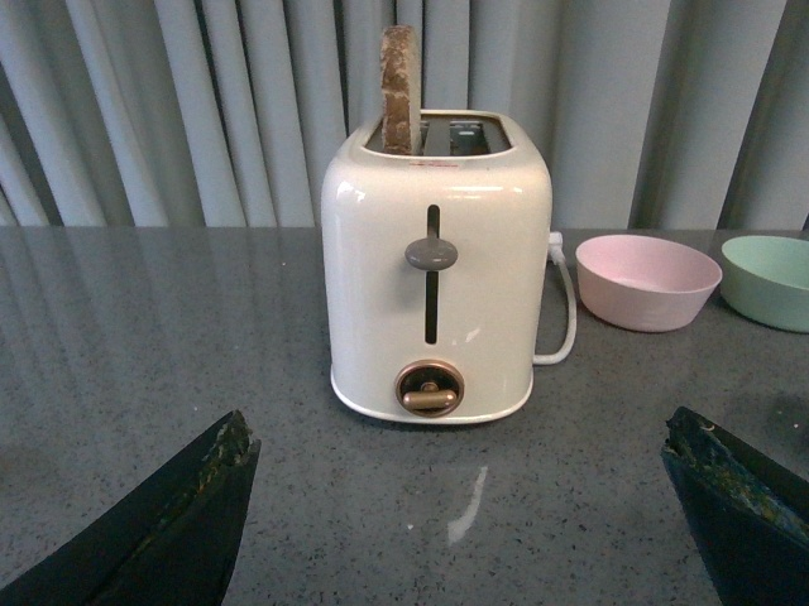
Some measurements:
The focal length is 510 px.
Can you confirm the pink bowl at pixel (620, 291) lies to the right of the end effector? Answer in JSON.
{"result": true}

how far is the green bowl at pixel (765, 283) off the gripper centerline, left or right (centimeters)? Answer in JSON. Use signs: + is left.
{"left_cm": -28.3}

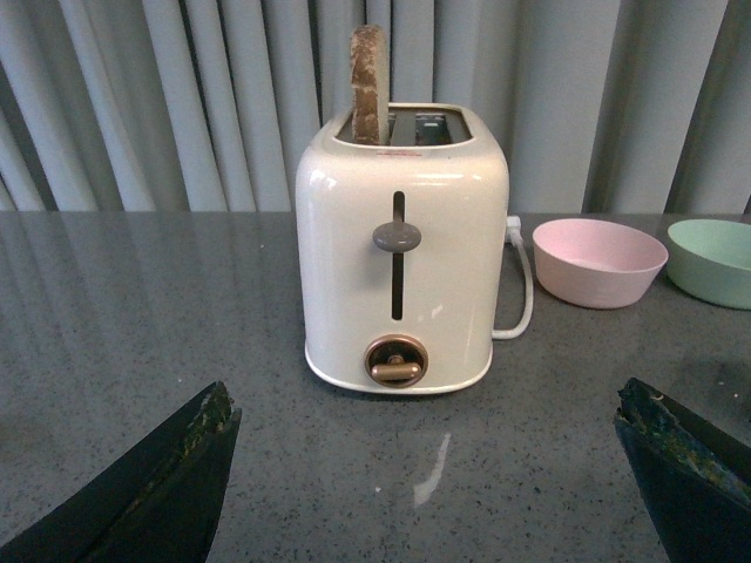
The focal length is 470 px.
Can you confirm the green bowl at pixel (723, 272) lies to the right of the end effector? Answer in JSON.
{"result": true}

how far is the pink bowl at pixel (584, 251) off the gripper centerline, left or right (centimeters)? Answer in JSON. Positive means left.
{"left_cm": -21.0}

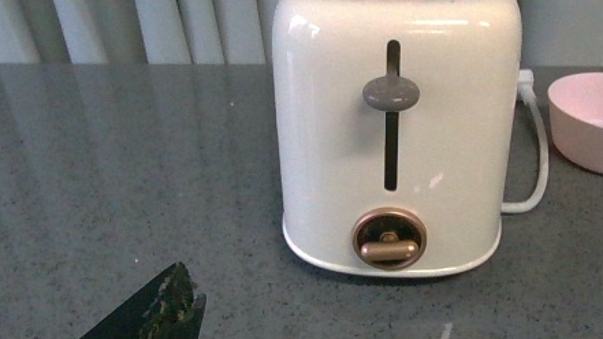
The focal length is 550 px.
Can you confirm the pink bowl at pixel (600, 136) lies to the right of the end effector? Answer in JSON.
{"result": true}

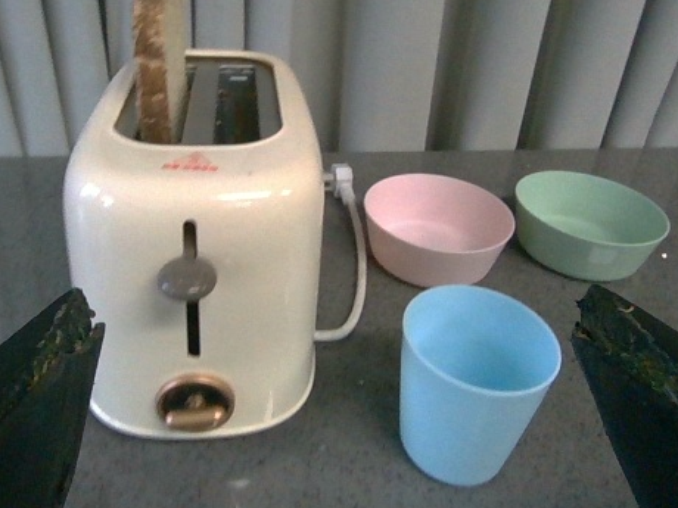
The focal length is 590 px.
Can you confirm the pink bowl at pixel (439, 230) lies to the right of the end effector? Answer in JSON.
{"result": true}

